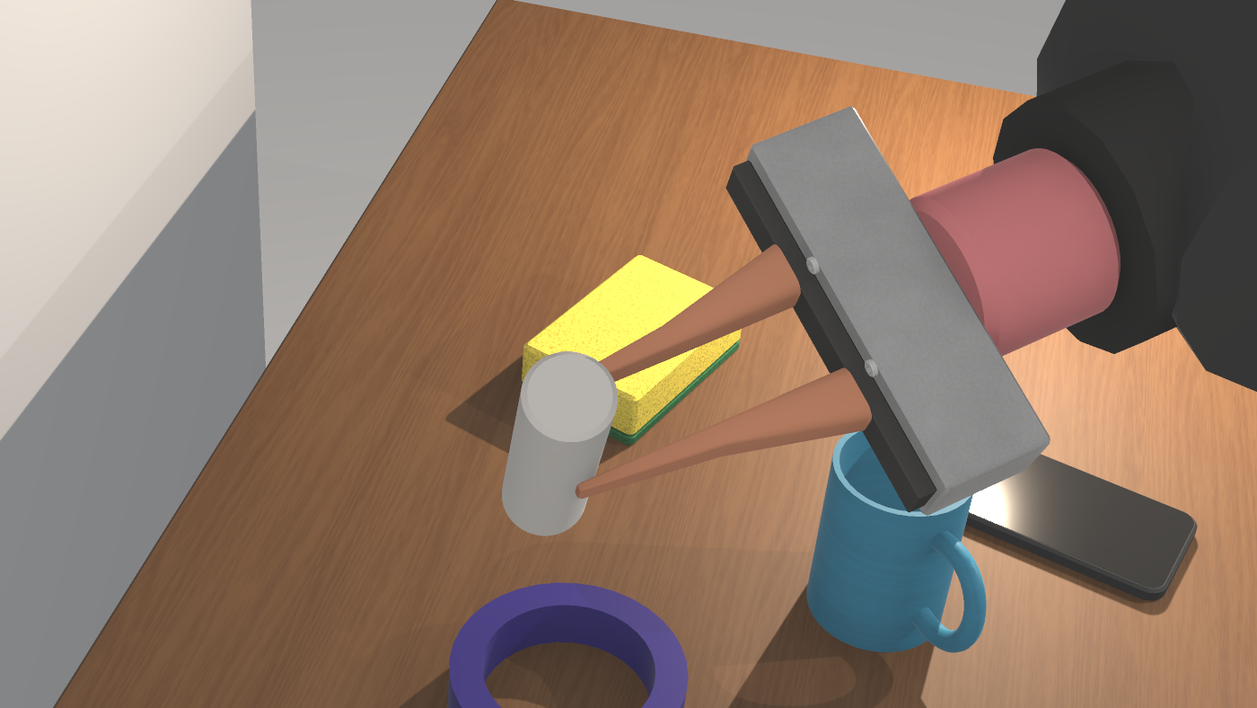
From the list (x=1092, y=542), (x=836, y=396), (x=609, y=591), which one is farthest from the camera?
(x=1092, y=542)

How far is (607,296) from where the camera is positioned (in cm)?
105.6

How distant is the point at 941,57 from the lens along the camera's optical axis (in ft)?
10.94

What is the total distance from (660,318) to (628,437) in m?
0.07

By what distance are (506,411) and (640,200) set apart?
222 millimetres

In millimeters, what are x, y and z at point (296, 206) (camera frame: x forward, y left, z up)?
(2818, 481, 214)

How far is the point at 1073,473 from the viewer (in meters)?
1.01

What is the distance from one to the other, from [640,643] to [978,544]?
200mm

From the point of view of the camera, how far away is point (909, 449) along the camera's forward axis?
0.53 metres

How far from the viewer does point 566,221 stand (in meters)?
1.17

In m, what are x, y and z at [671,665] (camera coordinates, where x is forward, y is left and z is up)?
(0.856, -0.019, -0.137)

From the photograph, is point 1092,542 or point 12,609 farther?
point 12,609

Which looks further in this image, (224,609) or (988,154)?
(988,154)

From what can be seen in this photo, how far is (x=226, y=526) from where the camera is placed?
0.94 m

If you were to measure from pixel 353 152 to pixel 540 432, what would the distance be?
2512 millimetres

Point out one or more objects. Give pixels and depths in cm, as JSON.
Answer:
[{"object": "cylinder", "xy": [557, 440], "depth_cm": 48.5}, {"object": "phone", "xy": [1087, 526], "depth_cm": 97.6}]

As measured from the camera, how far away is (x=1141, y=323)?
556 mm

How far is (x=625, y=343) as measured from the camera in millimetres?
1024
